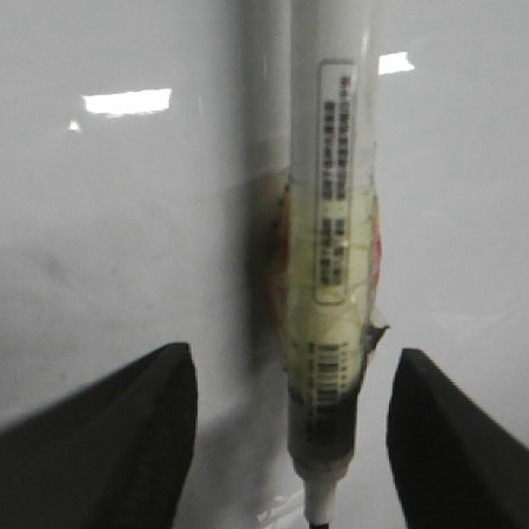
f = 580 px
the marker near (329, 260) from gripper fingertips:
3.5 centimetres.
